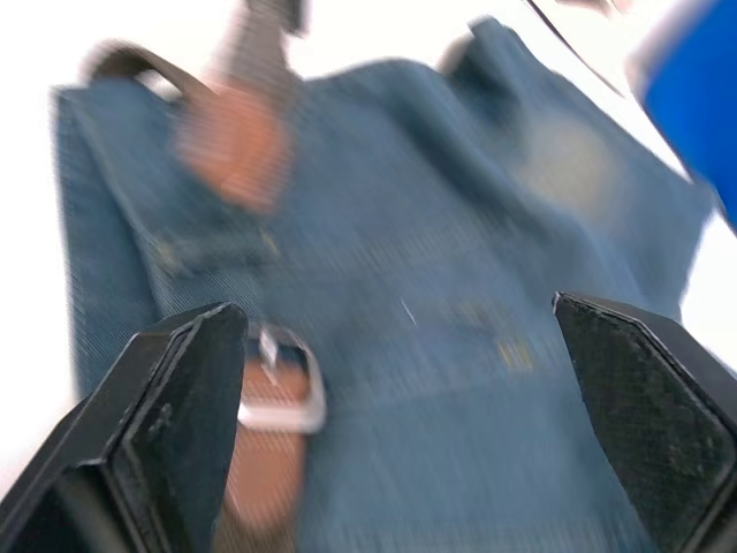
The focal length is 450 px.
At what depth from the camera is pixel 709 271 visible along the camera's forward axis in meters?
0.351

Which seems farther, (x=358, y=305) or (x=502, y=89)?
(x=502, y=89)

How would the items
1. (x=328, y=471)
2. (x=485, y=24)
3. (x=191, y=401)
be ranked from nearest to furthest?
(x=191, y=401), (x=328, y=471), (x=485, y=24)

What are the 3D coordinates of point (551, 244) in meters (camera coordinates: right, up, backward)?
(0.120, 0.019, -0.295)

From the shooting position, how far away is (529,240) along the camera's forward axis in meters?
0.291

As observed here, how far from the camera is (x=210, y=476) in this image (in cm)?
7.5

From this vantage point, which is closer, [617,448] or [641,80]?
[617,448]

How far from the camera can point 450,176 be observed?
29.3 centimetres

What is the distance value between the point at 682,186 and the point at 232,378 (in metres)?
0.430

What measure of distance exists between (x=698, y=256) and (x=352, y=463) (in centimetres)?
32.8

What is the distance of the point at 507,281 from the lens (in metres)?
0.269

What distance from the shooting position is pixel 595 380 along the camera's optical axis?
0.085 meters

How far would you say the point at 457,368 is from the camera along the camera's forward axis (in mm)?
227

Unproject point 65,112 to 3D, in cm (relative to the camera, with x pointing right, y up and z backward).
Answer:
(-15.4, 8.2, -22.8)

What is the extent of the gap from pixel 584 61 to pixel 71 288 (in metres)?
0.496

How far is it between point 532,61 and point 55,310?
41.5 centimetres

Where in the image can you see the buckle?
(285, 391)

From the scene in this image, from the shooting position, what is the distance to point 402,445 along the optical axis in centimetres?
20.0
